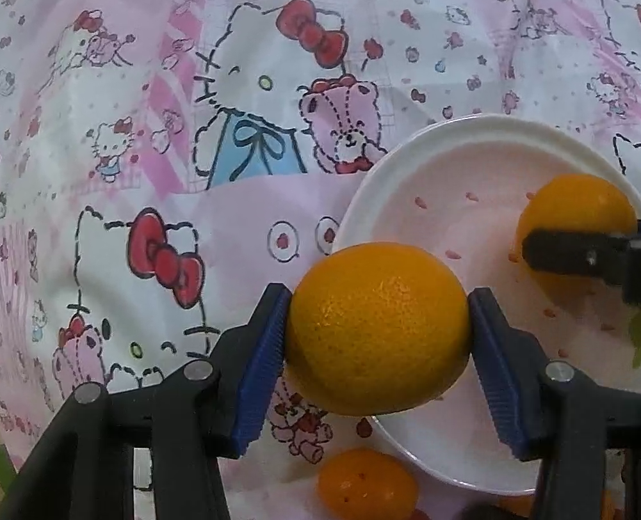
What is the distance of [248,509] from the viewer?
0.155 m

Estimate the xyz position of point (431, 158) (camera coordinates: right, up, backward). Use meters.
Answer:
(0.057, 0.052, -0.193)

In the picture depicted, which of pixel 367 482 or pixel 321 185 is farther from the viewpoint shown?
pixel 321 185

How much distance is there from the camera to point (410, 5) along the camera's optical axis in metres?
0.206

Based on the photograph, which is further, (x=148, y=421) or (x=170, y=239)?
(x=170, y=239)

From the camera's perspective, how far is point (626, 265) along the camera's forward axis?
9.4cm

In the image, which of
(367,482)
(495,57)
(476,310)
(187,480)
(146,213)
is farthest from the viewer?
(495,57)

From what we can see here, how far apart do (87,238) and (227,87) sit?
4.35 inches

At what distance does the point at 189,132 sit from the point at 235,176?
0.038 meters

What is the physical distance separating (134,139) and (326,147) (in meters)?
0.102

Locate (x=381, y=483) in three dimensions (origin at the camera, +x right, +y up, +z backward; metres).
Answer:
(0.021, -0.093, -0.142)

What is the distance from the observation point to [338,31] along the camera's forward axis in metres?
0.210

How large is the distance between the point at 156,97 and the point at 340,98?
0.342 feet

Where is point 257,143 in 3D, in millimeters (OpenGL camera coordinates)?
(-33, 58, -191)

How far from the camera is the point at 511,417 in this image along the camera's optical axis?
0.235ft

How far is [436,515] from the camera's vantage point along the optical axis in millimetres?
166

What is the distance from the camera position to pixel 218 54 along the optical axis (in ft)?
0.677

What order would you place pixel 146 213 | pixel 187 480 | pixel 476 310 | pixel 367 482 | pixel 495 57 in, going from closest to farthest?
1. pixel 187 480
2. pixel 476 310
3. pixel 367 482
4. pixel 146 213
5. pixel 495 57

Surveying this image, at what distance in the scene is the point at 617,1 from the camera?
221mm

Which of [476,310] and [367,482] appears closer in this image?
[476,310]

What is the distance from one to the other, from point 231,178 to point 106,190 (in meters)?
0.065

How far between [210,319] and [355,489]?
0.318ft

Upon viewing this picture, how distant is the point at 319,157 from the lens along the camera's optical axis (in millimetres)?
196
